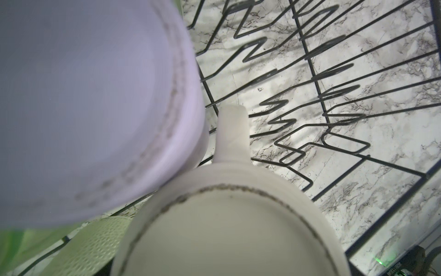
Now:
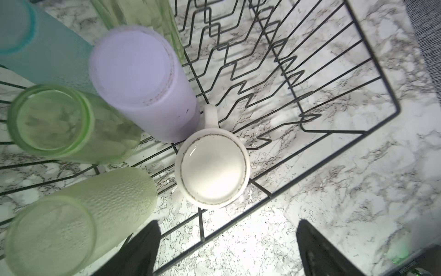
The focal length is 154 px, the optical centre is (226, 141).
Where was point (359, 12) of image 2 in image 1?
[395, 0]
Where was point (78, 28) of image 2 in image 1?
out of view
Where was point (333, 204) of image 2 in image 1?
[342, 222]
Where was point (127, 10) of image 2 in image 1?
out of view
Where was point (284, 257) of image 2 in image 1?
out of view
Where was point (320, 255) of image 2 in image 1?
on the gripper
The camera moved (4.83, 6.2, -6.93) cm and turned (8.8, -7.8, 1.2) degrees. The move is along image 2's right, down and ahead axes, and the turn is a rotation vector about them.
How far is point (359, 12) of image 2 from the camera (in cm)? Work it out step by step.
Same point in image 1: (395, 0)
Lens distortion: small, but non-square pixels can throw off triangulation
Estimated depth ≈ 34.4 cm
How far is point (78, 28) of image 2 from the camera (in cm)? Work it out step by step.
Same point in image 1: out of view, so can't triangulate
Estimated depth ≈ 24.9 cm
